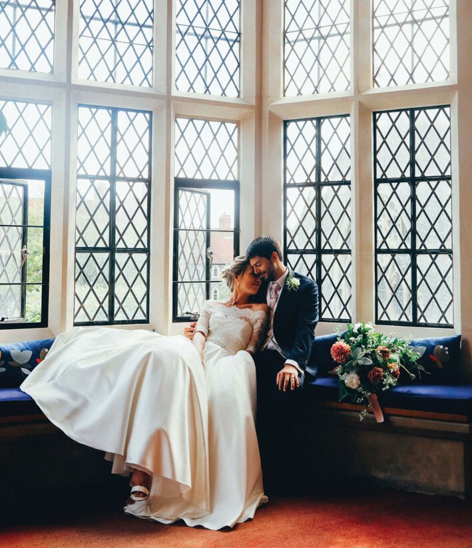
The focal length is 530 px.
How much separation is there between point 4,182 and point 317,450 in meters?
3.32

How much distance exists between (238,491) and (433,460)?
1345 mm

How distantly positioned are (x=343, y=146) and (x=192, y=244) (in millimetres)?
1641

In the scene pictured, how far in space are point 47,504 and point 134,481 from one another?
67cm

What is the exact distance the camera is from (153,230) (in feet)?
15.6

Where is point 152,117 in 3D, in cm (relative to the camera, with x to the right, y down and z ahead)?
(-77, -145, 485)

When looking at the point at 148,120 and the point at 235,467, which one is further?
the point at 148,120

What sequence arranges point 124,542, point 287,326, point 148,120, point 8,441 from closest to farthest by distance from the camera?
point 124,542, point 8,441, point 287,326, point 148,120

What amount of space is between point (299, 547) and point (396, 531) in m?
0.59

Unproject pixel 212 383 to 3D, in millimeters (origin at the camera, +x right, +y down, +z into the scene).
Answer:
(-154, 704, 3385)

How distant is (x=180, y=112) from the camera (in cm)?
486

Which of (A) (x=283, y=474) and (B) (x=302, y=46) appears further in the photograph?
(B) (x=302, y=46)

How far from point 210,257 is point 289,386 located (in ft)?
5.67

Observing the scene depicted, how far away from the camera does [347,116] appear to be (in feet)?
15.7

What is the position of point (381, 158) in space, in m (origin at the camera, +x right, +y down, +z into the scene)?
(1.29, -1.03, 4.67)

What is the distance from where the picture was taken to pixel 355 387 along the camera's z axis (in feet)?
11.6

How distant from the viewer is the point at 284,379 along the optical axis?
3581 millimetres

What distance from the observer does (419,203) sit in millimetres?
4534

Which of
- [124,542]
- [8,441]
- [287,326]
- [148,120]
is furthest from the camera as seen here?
[148,120]

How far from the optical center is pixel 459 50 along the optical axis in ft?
14.0

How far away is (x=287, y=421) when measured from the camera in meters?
3.58

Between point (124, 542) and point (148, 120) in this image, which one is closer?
point (124, 542)

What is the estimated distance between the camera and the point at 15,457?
3.36 metres
